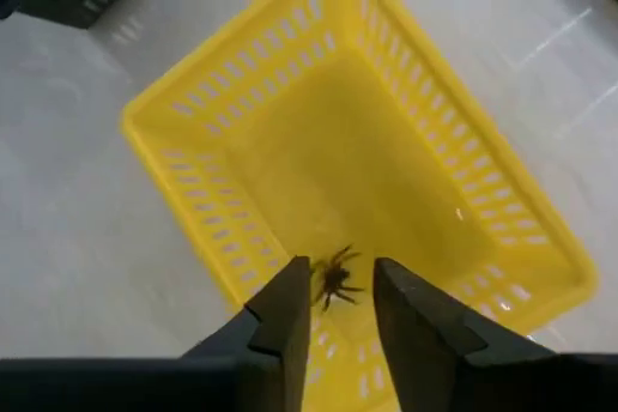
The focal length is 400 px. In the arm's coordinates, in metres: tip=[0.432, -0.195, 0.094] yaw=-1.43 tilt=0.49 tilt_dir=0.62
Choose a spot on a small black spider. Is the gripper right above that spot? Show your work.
Small black spider: pixel (334, 282)
Going straight down, the gripper lands at: (379, 264)
Gap right in the image ≈ -0.021 m
Gap up in the image ≈ -0.008 m
Image right, in the arm's axes = (cos(yaw), sin(yaw)) = (cos(-1.43), sin(-1.43)) = (0.140, -0.990)
Image up, in the arm's axes = (-sin(yaw), cos(yaw)) = (0.990, 0.140)
Move = gap right · image right + gap up · image up = -0.021 · (0.140, -0.990) + (-0.008) · (0.990, 0.140) = (-0.011, 0.020) m
Target = tip + move = (0.432, -0.195) + (-0.011, 0.020) = (0.421, -0.175) m
Length of the move = √((-0.011)² + 0.020²) = 0.023 m
Lined up (within 0.02 m)? 0.023 ≥ 0.02, so no
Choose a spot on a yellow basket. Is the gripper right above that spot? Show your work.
Yellow basket: pixel (174, 109)
Going straight down, the gripper lands at: (379, 264)
Gap right in the image ≈ -0.080 m
Gap up in the image ≈ 0.067 m
Image right, in the arm's axes = (cos(yaw), sin(yaw)) = (cos(-1.43), sin(-1.43)) = (0.140, -0.990)
Image up, in the arm's axes = (-sin(yaw), cos(yaw)) = (0.990, 0.140)
Move = gap right · image right + gap up · image up = -0.080 · (0.140, -0.990) + 0.067 · (0.990, 0.140) = (0.055, 0.089) m
Target = tip + move = (0.432, -0.195) + (0.055, 0.089) = (0.487, -0.106) m
Length of the move = √(0.055² + 0.089²) = 0.105 m
Lined up (within 0.02 m)? 0.105 ≥ 0.02, so no
